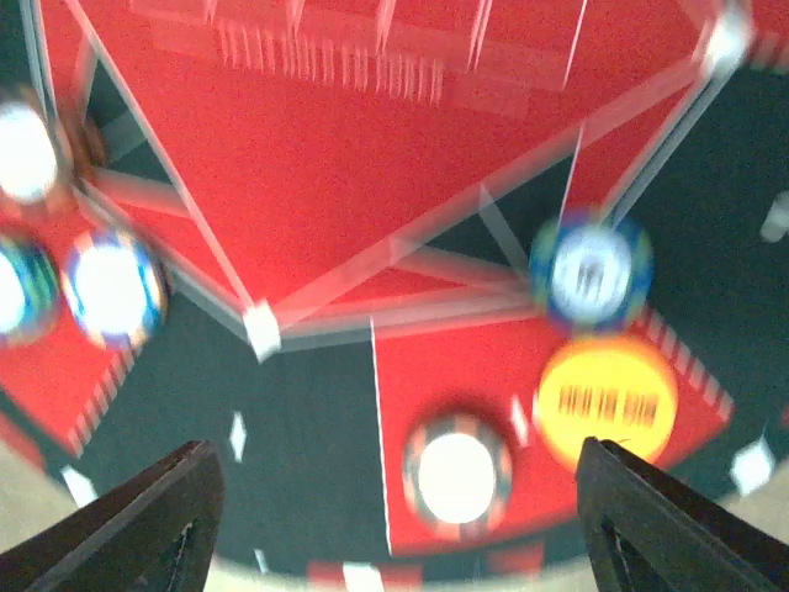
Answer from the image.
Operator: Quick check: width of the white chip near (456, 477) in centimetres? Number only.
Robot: 2.8
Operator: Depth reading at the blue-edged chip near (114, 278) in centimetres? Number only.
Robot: 19.0
